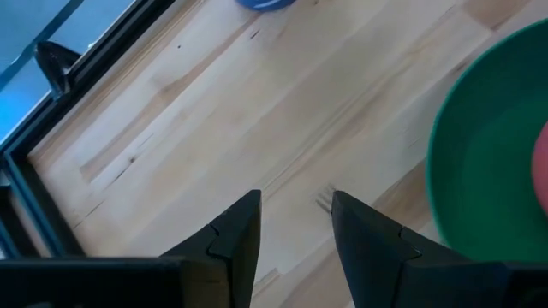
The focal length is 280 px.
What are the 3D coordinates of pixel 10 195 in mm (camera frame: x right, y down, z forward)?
(-336, 50, 347)

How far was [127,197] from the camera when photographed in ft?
1.067

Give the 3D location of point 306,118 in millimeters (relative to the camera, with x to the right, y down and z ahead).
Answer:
(32, -39, 286)

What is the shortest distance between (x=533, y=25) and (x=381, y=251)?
0.851 feet

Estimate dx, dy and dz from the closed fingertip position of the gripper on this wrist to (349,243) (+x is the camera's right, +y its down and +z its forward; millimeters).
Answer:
(13, 8, -23)

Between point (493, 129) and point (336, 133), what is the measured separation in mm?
136

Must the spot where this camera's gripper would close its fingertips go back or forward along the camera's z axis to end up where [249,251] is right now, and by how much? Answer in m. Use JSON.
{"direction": "back", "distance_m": 0.031}

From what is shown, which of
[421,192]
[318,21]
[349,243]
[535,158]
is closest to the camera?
[349,243]

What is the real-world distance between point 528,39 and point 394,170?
0.148 meters

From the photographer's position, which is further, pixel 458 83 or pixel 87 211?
pixel 87 211

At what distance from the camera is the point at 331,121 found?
28.0 cm

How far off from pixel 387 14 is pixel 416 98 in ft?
0.299

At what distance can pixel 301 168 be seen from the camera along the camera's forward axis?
28.3cm

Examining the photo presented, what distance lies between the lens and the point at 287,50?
0.295 m

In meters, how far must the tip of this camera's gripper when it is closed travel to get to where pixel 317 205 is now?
0.173

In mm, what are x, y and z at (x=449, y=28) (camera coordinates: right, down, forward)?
(166, -122, 261)

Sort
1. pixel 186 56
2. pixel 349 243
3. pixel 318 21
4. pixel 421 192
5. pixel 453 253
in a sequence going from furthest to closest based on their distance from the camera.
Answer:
pixel 186 56
pixel 318 21
pixel 421 192
pixel 349 243
pixel 453 253

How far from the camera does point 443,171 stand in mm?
228

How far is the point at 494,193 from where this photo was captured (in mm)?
237

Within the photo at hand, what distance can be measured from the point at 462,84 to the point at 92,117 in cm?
39.9

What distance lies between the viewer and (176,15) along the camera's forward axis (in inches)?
12.86

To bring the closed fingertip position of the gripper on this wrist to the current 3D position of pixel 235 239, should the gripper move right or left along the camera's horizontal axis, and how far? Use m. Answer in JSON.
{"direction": "left", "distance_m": 0.020}

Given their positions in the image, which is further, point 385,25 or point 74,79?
point 74,79

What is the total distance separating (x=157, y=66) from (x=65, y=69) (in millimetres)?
114

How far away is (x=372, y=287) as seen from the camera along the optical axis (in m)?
0.073

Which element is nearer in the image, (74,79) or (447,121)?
(447,121)

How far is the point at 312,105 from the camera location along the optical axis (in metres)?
0.285
